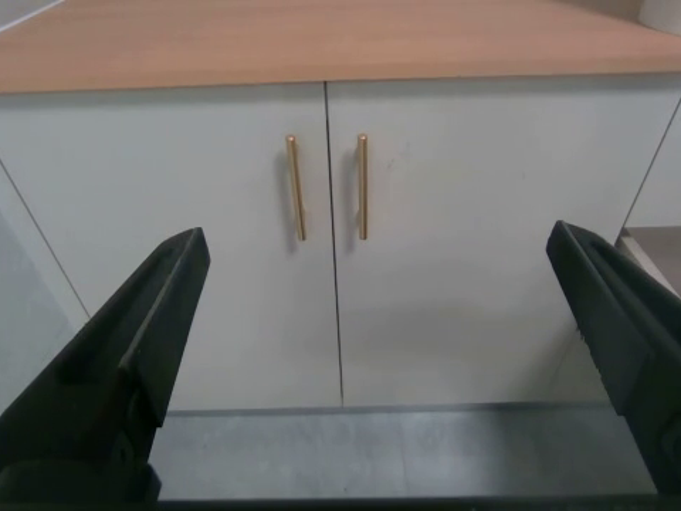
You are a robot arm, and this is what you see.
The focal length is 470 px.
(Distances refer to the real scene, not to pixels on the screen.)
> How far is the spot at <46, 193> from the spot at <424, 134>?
47.0 cm.
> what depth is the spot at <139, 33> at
59.4 cm.
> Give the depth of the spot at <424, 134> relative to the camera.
52.6 cm.
